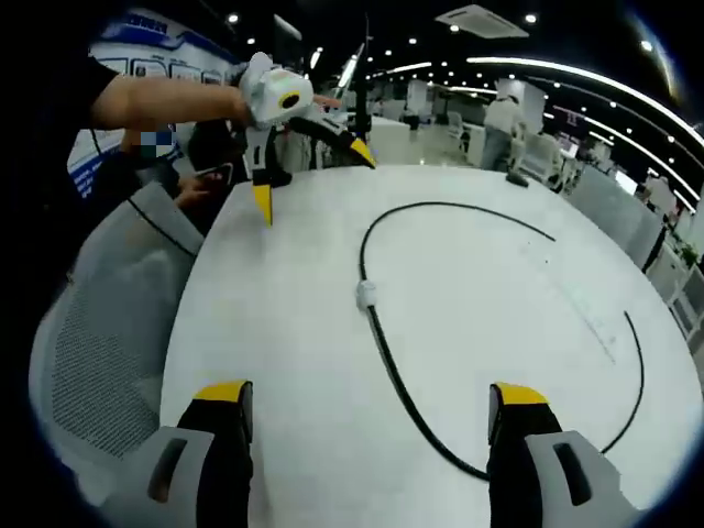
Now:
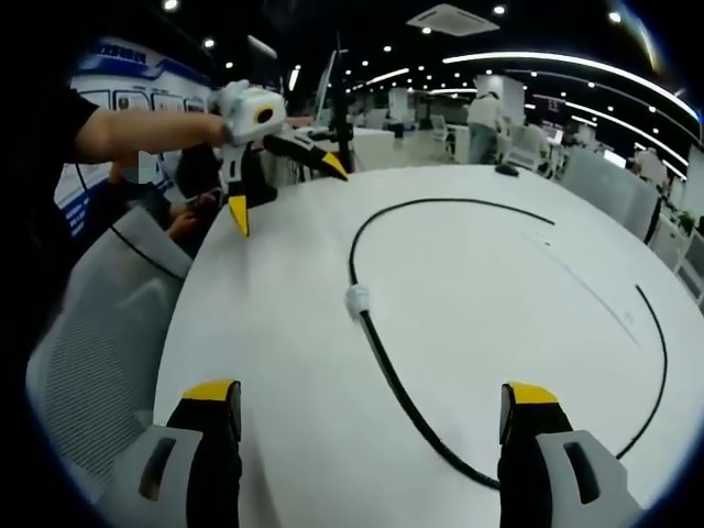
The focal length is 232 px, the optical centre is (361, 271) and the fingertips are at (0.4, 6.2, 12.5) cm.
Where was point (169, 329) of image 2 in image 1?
[180, 307]
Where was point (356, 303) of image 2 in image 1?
[364, 298]
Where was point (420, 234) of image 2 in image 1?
[428, 234]
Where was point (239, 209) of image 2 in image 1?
[263, 199]
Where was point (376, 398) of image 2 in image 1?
[378, 393]
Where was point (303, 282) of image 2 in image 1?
[315, 269]
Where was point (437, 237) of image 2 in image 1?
[443, 237]
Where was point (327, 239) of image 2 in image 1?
[338, 231]
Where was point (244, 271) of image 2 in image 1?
[258, 252]
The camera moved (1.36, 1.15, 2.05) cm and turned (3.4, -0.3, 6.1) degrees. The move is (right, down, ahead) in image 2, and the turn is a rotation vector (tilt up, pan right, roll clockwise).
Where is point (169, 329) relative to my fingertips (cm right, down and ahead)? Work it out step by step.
Same point in image 1: (180, 307)
Lens distortion: too large to triangulate
Depth ≈ 21.7 cm
Right of the camera ≈ -24.9 cm
Down from the camera ≈ 7.4 cm
From the fingertips = (right, down, depth) - fingertips = (-24.9, 7.4, 21.7) - (0.4, 6.2, 12.5) = (-25.3, 1.2, 9.2) cm
Between the fingers? no
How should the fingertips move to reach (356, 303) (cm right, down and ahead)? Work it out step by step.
Same point in image 1: (364, 298)
Lens distortion: small
Corrected for the turn = (364, 298) rotated by (-3.4, 0.3, -6.1) degrees = (369, 312)
Parallax in x = 369 - 356 = 13 px
Pixels from centre = 369 - 361 = 8 px
Depth = (focal length · move right - pixels from centre · move ahead) / parallax = (232 · 1.36 - 8 · 2.05) / 13 = (315.52 - 16.4) / 13 = 299.12 / 13 = 23.0 cm
Right of the camera = (x - centre x) · depth / focal length = (356 - 361) · 23.0 / 232 = -0.5 cm
Down from the camera = (y - centre y) · depth / focal length = (303 - 271) · 23.0 / 232 = 3.2 cm
From the fingertips = (right, down, depth) - fingertips = (-0.5, 3.2, 23.0) - (0.4, 6.2, 12.5) = (-0.9, -3.0, 10.5) cm
Between the fingers? no
